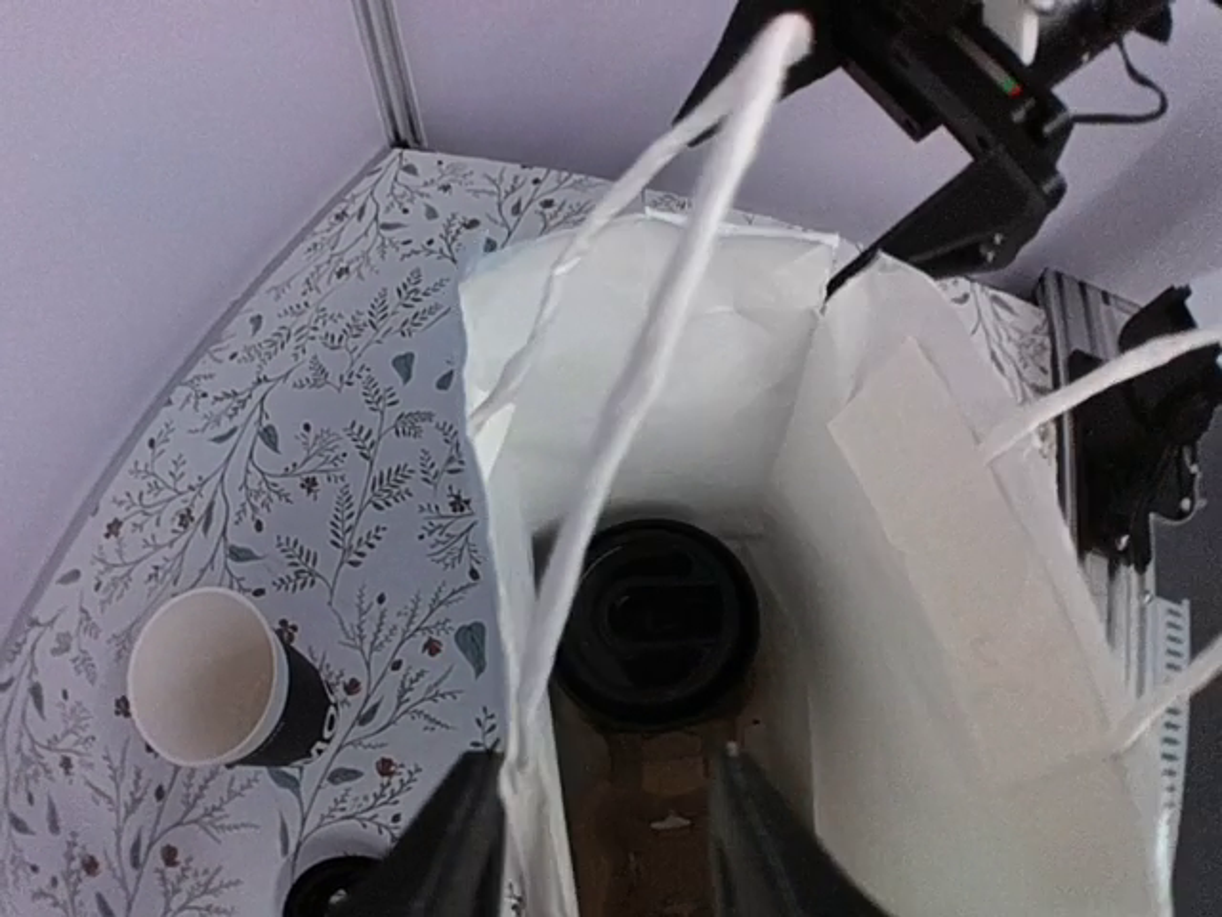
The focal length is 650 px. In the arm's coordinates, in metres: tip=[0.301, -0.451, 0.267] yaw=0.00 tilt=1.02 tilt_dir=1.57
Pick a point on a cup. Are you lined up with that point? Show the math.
Cup: at (222, 692)
Where the gripper would land if lowered vertically: (609, 811)
Offset right in the image ≈ -0.208 m
Offset up in the image ≈ 0.042 m
Image right, in the arm's axes = (cos(yaw), sin(yaw)) = (cos(0.00), sin(0.00)) = (1.000, 0.000)
Image up, in the arm's axes = (-sin(yaw), cos(yaw)) = (0.000, 1.000)
Move = offset right × image right + offset up × image up = -0.208 × (1.000, 0.000) + 0.042 × (0.000, 1.000) = (-0.208, 0.042) m
Target = tip + move = (0.301, -0.451) + (-0.208, 0.042) = (0.093, -0.409) m
Length of the move = √((-0.208)² + 0.042²) = 0.212 m
Lined up (within 0.02 m)? 0.212 ≥ 0.02, so no
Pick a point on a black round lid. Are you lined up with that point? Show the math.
Black round lid: at (659, 640)
Where the gripper would land if lowered vertically: (609, 811)
Offset right in the image ≈ 0.020 m
Offset up in the image ≈ 0.064 m
Image right, in the arm's axes = (cos(yaw), sin(yaw)) = (cos(0.00), sin(0.00)) = (1.000, 0.000)
Image up, in the arm's axes = (-sin(yaw), cos(yaw)) = (0.000, 1.000)
Move = offset right × image right + offset up × image up = 0.020 × (1.000, 0.000) + 0.064 × (0.000, 1.000) = (0.020, 0.064) m
Target = tip + move = (0.301, -0.451) + (0.020, 0.064) = (0.321, -0.387) m
Length of the move = √(0.020² + 0.064²) = 0.067 m
Lined up (within 0.02 m)? 0.067 ≥ 0.02, so no
